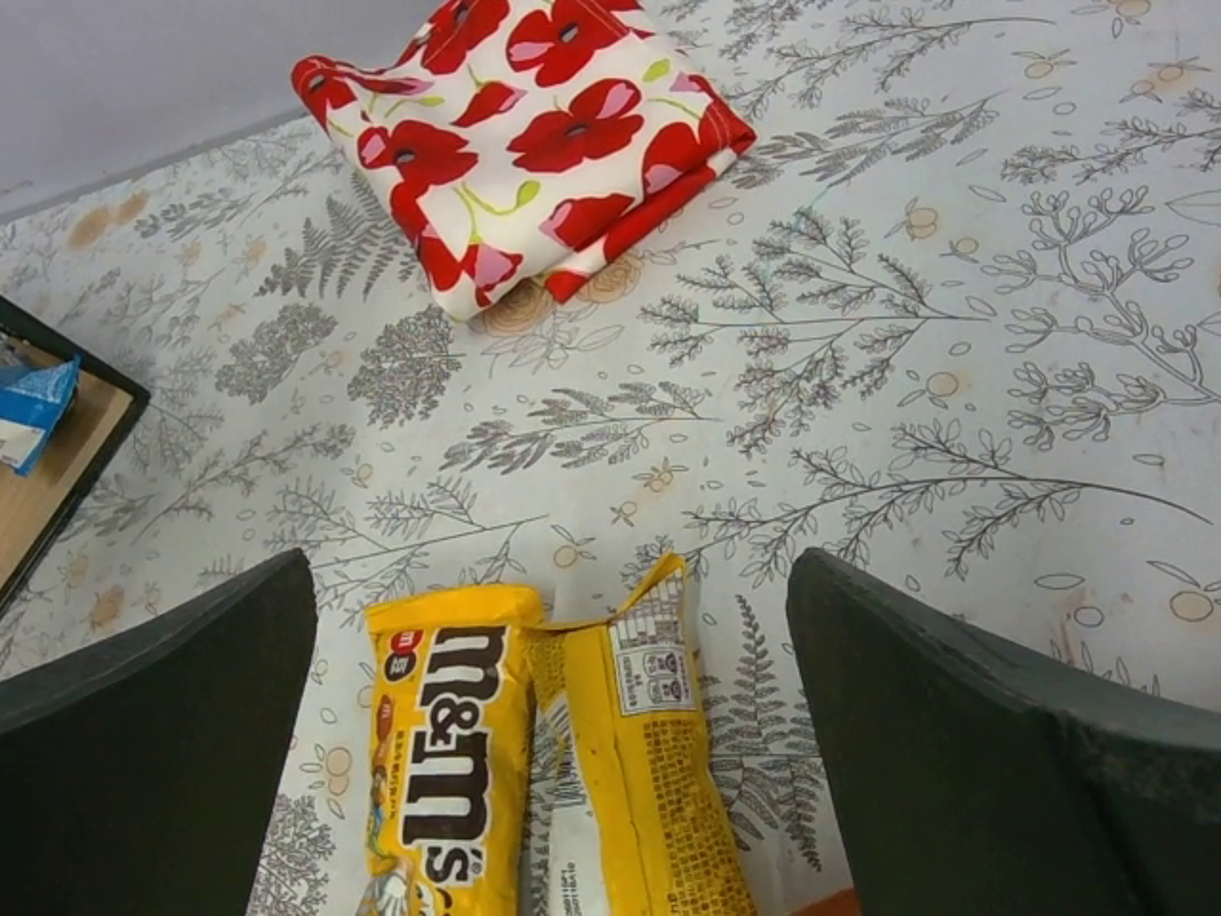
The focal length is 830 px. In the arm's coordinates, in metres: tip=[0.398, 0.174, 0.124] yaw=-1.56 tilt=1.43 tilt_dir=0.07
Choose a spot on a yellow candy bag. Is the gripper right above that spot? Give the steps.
Yellow candy bag: at (447, 634)
Going straight down, the gripper lands at: (713, 709)
Offset right in the picture ≈ -0.086 m
Offset up in the picture ≈ 0.033 m
Picture right, in the arm's axes = (cos(yaw), sin(yaw)) = (cos(-1.56), sin(-1.56)) = (0.011, -1.000)
Picture up, in the arm's axes = (-sin(yaw), cos(yaw)) = (1.000, 0.011)
Move = offset right · picture right + offset up · picture up = -0.086 · (0.011, -1.000) + 0.033 · (1.000, 0.011) = (0.032, 0.086) m
Goal = tip + move = (0.398, 0.174) + (0.032, 0.086) = (0.430, 0.260) m
Distance to move = √(0.032² + 0.086²) = 0.092 m
Lined up (within 0.02 m)? 0.092 ≥ 0.02, so no
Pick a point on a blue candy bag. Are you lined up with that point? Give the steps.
Blue candy bag: at (14, 401)
Going straight down, the gripper lands at: (713, 709)
Offset right in the picture ≈ -0.333 m
Offset up in the picture ≈ 0.183 m
Picture right, in the arm's axes = (cos(yaw), sin(yaw)) = (cos(-1.56), sin(-1.56)) = (0.011, -1.000)
Picture up, in the arm's axes = (-sin(yaw), cos(yaw)) = (1.000, 0.011)
Move = offset right · picture right + offset up · picture up = -0.333 · (0.011, -1.000) + 0.183 · (1.000, 0.011) = (0.179, 0.335) m
Goal = tip + move = (0.398, 0.174) + (0.179, 0.335) = (0.577, 0.509) m
Distance to move = √(0.179² + 0.335²) = 0.380 m
Lined up (within 0.02 m)? 0.380 ≥ 0.02, so no
